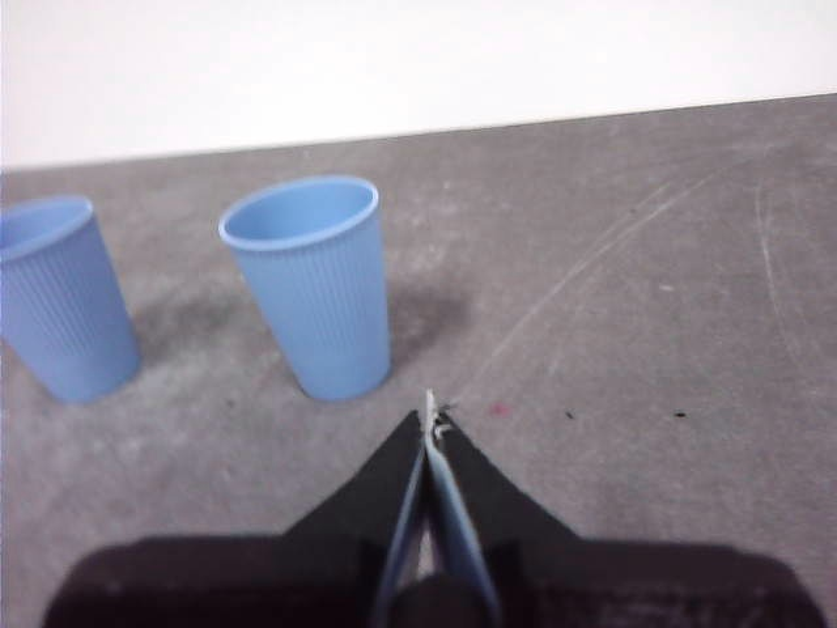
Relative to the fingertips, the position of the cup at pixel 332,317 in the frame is higher.
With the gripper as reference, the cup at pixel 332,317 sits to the left.
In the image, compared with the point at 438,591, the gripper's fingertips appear higher.
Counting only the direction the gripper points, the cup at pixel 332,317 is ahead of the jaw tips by 0.163 m.
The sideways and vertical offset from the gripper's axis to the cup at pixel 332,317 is 0.048 m left and 0.039 m down.
